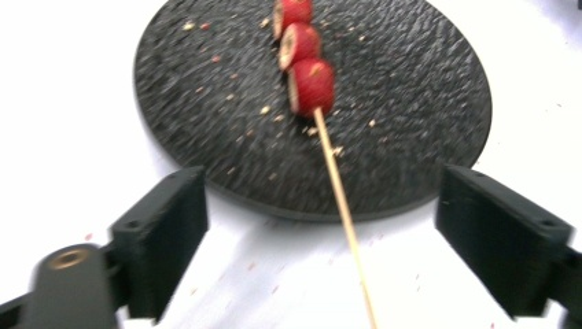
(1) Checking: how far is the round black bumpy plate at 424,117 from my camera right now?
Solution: 173 mm
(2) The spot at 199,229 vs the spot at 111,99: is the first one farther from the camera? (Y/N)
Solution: N
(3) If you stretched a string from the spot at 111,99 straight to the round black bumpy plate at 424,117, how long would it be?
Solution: 186 mm
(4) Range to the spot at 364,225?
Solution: 152 mm
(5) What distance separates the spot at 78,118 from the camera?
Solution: 169 mm
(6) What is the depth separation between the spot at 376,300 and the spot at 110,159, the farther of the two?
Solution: 23 mm
